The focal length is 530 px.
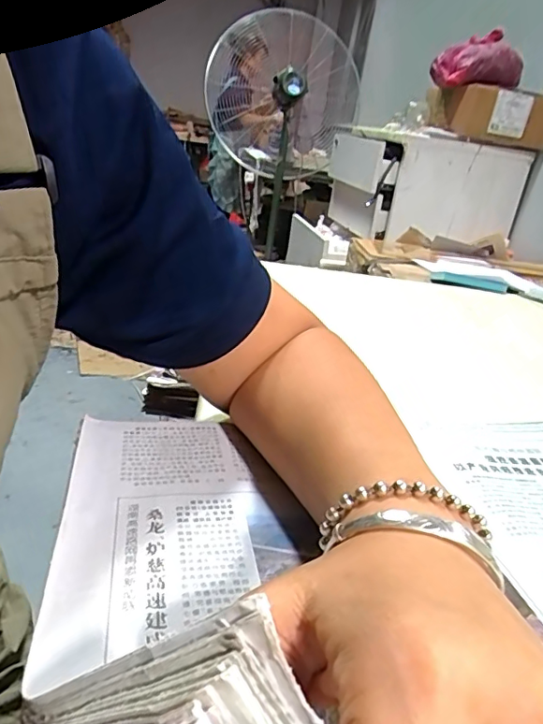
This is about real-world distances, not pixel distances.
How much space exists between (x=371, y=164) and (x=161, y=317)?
1366mm

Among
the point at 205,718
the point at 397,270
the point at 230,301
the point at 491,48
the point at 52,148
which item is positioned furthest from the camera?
the point at 491,48

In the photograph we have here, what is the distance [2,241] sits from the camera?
0.628 ft

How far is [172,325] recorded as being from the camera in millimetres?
260

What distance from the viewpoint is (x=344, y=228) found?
67.74 inches

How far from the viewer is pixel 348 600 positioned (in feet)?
0.391

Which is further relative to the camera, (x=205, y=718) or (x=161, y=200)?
(x=161, y=200)

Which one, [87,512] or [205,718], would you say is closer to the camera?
[205,718]

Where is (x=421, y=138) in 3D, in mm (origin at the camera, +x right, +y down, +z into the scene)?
(412, -613, 1467)

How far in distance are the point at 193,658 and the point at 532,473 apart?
0.916 ft

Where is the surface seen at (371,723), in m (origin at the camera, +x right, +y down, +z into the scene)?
(0.017, 0.062, 0.092)

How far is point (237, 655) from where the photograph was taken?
0.096m

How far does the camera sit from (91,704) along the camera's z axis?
4.80 inches

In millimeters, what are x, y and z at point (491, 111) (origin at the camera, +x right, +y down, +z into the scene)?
(583, -665, 1420)

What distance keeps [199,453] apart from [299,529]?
7.7cm

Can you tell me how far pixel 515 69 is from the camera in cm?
139.5

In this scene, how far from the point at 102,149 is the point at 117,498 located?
0.508 feet

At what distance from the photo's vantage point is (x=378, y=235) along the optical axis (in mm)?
1515

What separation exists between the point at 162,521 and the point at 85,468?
5.3 cm

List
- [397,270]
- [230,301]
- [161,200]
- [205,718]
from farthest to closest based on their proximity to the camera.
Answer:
[397,270]
[230,301]
[161,200]
[205,718]

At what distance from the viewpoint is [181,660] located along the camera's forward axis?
10.7 cm

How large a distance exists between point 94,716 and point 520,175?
1822 mm

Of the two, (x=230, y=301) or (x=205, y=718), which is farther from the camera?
(x=230, y=301)
